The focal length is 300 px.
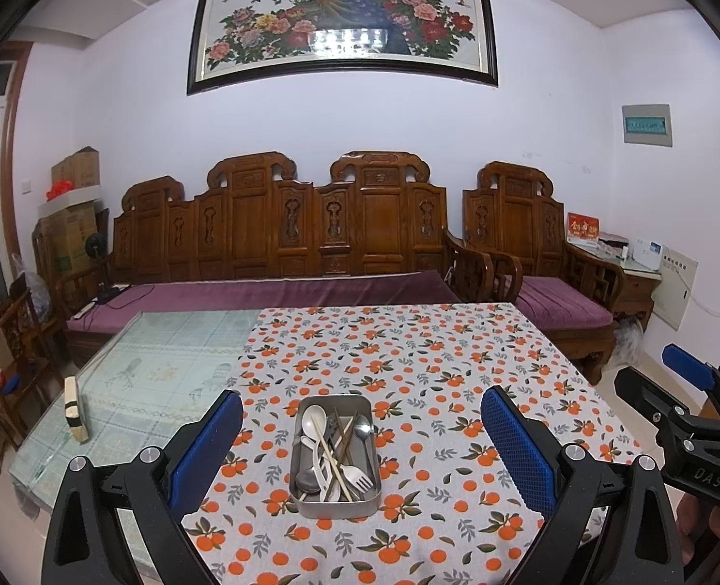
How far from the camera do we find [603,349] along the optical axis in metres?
1.08

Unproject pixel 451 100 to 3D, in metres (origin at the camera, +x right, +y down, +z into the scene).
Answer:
(0.500, -1.068, 1.348)

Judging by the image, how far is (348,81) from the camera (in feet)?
4.31

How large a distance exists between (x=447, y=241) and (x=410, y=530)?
1.35 meters

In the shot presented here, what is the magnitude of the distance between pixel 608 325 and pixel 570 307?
0.771ft

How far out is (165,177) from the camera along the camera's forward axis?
1.42 m

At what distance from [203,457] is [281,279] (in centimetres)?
146.2

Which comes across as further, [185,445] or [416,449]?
[416,449]

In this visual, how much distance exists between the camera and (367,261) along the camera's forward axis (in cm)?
153.3

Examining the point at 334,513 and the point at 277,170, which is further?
the point at 277,170

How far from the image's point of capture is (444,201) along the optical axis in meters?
1.50

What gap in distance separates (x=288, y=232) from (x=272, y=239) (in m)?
0.09

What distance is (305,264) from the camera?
1.53m

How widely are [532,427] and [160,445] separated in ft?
1.92

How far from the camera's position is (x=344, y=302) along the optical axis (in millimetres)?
1226

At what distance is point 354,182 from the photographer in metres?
1.49

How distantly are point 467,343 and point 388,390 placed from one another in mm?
280

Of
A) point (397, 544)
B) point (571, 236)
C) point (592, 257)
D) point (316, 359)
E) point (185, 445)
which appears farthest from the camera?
point (571, 236)

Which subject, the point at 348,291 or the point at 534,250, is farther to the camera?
the point at 534,250

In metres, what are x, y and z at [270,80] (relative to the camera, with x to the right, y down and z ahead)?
(-0.494, -1.182, 1.289)

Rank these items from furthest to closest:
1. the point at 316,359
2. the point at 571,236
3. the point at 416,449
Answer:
the point at 571,236, the point at 316,359, the point at 416,449

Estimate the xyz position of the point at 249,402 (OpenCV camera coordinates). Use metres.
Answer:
(-0.221, 0.216, 0.533)

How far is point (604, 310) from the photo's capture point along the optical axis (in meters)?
1.06
